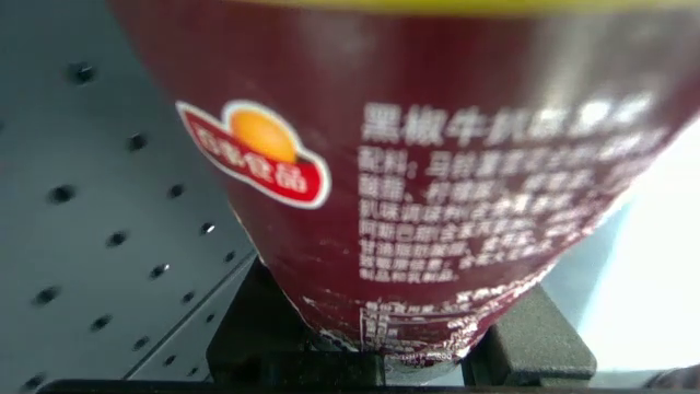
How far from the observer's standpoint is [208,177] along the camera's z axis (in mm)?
138

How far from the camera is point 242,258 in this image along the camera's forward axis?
17.8cm
